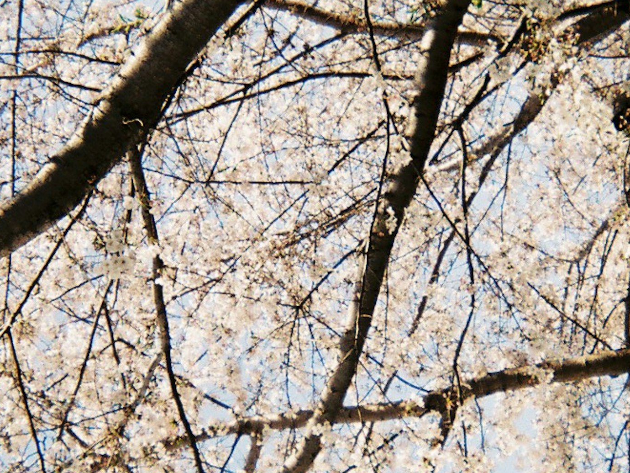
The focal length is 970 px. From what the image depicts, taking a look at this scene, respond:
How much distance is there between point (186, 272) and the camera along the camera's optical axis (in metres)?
5.53

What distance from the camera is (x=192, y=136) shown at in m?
6.24

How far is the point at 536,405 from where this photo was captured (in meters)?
6.61

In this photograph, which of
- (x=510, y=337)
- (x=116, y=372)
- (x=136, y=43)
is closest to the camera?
(x=136, y=43)

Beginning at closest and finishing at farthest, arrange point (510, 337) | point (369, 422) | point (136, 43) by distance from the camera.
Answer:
1. point (136, 43)
2. point (369, 422)
3. point (510, 337)

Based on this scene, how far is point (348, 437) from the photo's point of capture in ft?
15.7

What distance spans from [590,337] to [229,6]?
372 cm

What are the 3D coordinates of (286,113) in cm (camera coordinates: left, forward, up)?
(19, 694, 86)

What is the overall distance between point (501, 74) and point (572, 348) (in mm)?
2462

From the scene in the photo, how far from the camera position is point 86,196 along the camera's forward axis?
9.03 feet

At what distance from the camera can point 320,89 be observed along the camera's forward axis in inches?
291

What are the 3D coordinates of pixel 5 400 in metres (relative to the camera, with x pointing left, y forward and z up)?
(1.73, 5.56, -0.92)

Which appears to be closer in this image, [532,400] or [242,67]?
[242,67]

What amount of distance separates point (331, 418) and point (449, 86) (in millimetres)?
2244

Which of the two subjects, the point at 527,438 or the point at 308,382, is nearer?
the point at 308,382

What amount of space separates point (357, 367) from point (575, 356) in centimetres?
192

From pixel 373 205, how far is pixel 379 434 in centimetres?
127

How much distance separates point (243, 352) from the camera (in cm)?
521

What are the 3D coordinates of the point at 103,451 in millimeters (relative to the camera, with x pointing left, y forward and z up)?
(802, 3749, -823)

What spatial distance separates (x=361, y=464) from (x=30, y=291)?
95.4 inches

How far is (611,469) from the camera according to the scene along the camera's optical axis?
5.31 metres

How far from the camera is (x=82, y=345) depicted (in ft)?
18.8

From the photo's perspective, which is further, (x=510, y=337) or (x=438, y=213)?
(x=510, y=337)
